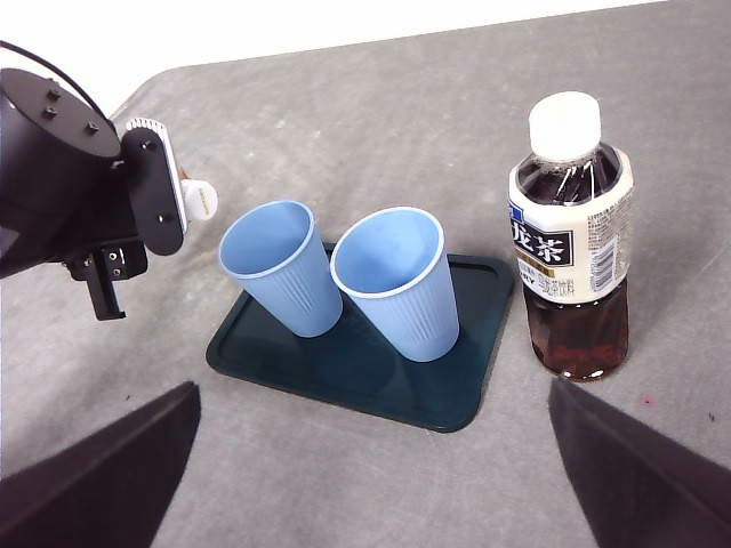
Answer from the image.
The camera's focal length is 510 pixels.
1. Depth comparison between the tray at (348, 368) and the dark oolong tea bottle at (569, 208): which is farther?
tray
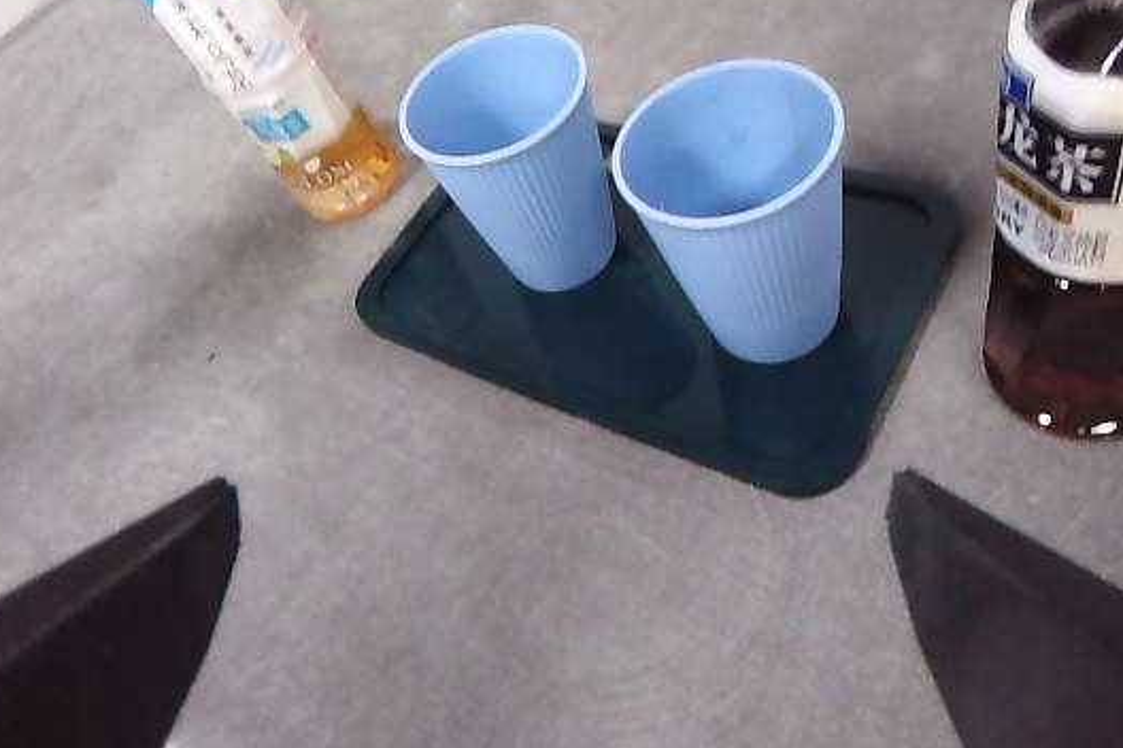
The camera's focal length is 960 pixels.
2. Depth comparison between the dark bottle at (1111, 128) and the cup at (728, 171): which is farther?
cup
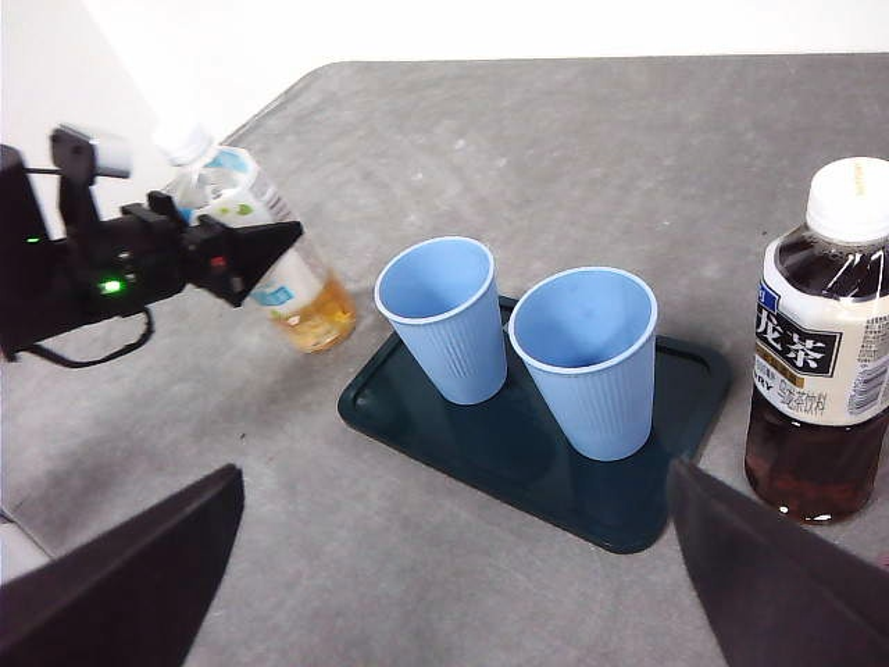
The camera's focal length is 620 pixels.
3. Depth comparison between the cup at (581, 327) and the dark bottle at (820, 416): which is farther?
cup
